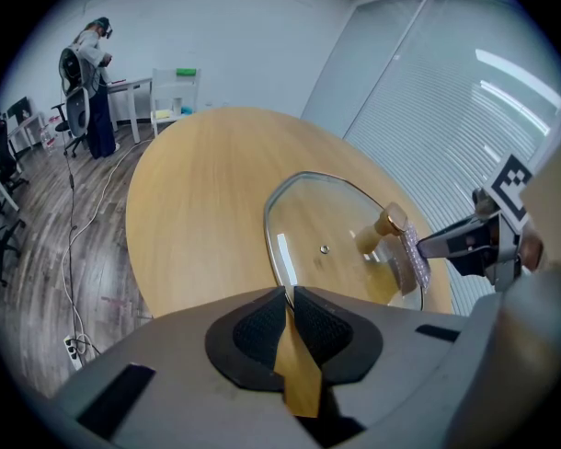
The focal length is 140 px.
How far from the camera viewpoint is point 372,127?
733mm

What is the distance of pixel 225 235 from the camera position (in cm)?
13.0

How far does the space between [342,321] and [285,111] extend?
2317 millimetres

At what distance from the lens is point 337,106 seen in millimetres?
1012

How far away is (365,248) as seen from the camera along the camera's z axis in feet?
0.606

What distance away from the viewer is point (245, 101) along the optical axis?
1.532 metres

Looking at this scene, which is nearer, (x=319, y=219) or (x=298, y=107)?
(x=319, y=219)

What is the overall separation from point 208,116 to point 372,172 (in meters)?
0.594

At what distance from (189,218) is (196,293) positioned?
0.236ft

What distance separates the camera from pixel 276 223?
15.8cm

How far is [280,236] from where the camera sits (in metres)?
0.149

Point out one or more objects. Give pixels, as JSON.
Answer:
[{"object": "person", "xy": [97, 97]}, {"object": "white desk", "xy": [127, 83]}]

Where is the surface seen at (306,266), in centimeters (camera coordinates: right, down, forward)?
(2.7, 4.3, 13.8)

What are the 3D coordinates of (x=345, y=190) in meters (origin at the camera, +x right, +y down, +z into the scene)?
(0.136, -0.071, 0.270)

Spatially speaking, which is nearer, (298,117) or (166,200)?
(166,200)

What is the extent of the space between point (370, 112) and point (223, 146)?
113.2 centimetres

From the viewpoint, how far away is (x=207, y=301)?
0.092 m

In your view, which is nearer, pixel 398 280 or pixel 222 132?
pixel 398 280
